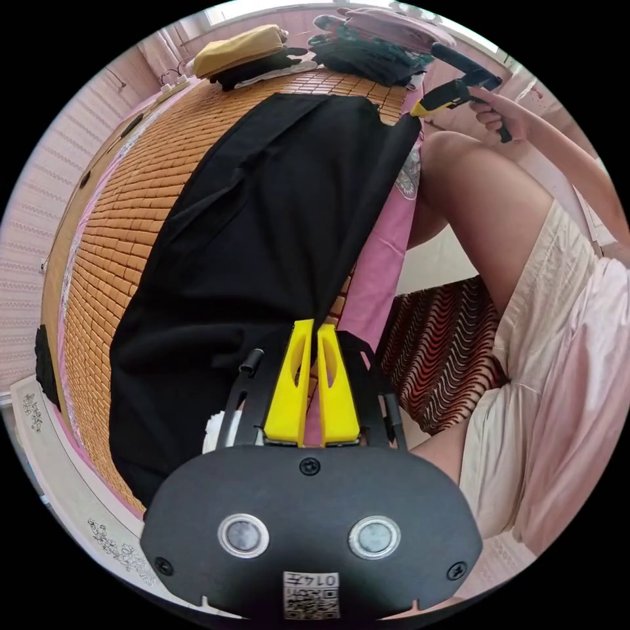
Tell me how far into the scene the spot at pixel (354, 411) sits, measured from the camera. Answer in a sentence. Answer: From the viewpoint of this photo, the spot at pixel (354, 411) is 68 millimeters away.
What's the z-distance of the spot at pixel (438, 203) from the camera? Answer in a sentence. Answer: The spot at pixel (438, 203) has a depth from the camera of 262 millimeters.
Estimate the distance between the camera and the spot at pixel (430, 392). Answer in a sentence. Answer: The spot at pixel (430, 392) has a depth from the camera of 337 millimeters.
